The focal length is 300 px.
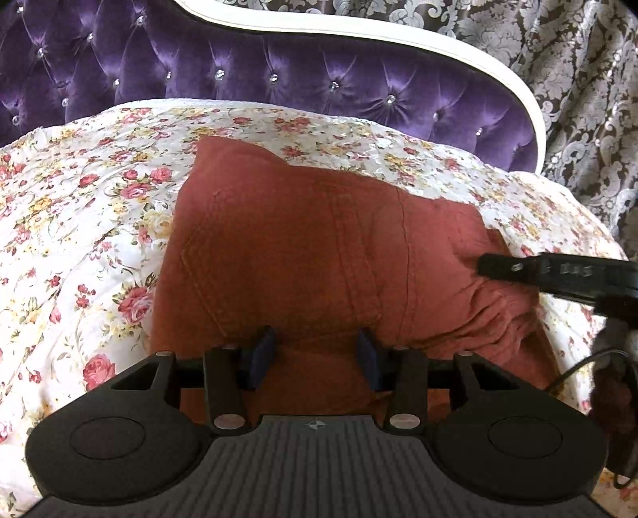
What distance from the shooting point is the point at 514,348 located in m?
0.14

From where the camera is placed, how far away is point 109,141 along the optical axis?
0.28m

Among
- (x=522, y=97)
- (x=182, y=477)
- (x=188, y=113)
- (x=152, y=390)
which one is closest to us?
(x=182, y=477)

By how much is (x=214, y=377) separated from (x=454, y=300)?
139mm

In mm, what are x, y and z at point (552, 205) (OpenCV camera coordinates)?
(452, -116, 423)

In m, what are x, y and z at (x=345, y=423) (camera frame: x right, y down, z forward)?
(0.007, 0.036, 0.062)

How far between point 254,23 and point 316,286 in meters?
0.46

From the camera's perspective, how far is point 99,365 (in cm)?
12.6

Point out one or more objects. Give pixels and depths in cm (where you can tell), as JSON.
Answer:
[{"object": "pants", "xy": [302, 247]}, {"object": "tufted purple headboard", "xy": [278, 75], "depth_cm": 39.6}, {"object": "black cable", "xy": [577, 366]}, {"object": "floral bedspread", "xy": [80, 207], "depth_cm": 19.4}]

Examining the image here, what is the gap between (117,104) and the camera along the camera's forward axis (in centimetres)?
36.4

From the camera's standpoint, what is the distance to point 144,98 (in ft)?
1.24

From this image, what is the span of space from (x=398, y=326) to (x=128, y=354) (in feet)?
0.49

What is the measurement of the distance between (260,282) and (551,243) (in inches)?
15.43

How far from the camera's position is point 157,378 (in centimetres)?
7.4

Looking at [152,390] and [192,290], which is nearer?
[152,390]

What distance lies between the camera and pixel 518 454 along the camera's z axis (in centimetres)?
4.2

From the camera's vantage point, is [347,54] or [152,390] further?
[347,54]

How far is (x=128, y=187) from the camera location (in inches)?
8.72
